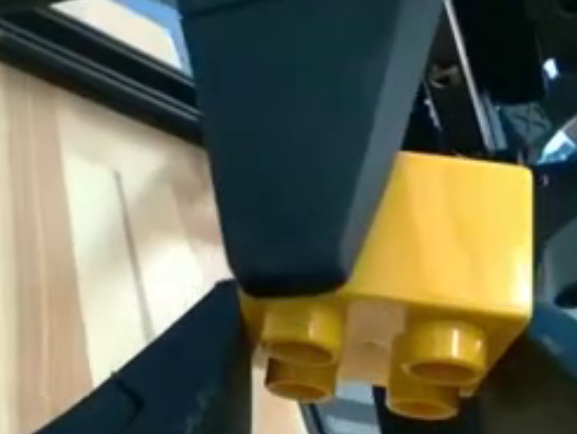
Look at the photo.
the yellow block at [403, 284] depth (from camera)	8.5cm
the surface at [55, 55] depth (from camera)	52.8cm
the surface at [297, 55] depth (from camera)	8.5cm
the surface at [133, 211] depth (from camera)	49.4cm
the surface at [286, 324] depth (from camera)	8.6cm
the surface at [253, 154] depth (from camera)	8.3cm
